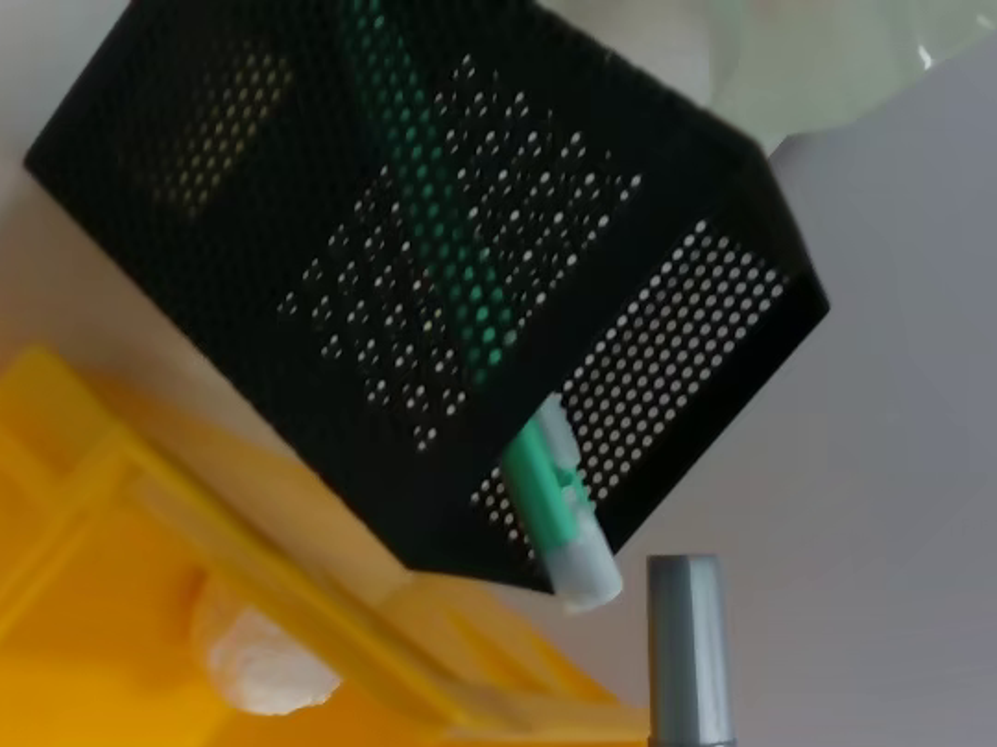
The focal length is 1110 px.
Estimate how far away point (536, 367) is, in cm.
14.9
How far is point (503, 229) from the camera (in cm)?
15.5
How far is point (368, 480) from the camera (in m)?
0.16
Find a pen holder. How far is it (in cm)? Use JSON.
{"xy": [637, 284], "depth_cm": 14.4}
